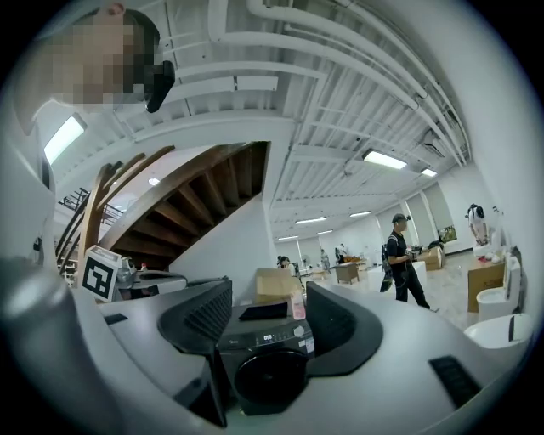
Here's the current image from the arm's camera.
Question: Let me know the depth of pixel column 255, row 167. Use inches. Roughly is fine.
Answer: 69

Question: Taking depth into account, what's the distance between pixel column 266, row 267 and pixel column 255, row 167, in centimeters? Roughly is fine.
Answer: 158

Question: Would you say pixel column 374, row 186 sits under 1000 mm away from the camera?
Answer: nope

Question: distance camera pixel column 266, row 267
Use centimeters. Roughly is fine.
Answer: 207

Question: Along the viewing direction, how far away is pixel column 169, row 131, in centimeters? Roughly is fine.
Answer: 79

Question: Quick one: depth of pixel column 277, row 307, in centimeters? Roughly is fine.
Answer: 90

